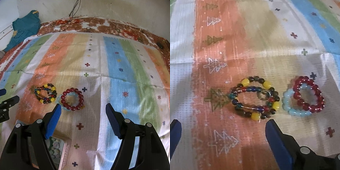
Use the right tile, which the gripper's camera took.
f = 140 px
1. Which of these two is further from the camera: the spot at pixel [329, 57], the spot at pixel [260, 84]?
The spot at pixel [329, 57]
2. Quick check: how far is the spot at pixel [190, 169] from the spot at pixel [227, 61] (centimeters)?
19.0 centimeters
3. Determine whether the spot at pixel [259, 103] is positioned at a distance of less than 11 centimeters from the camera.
No
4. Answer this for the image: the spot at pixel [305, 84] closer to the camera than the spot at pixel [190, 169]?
No
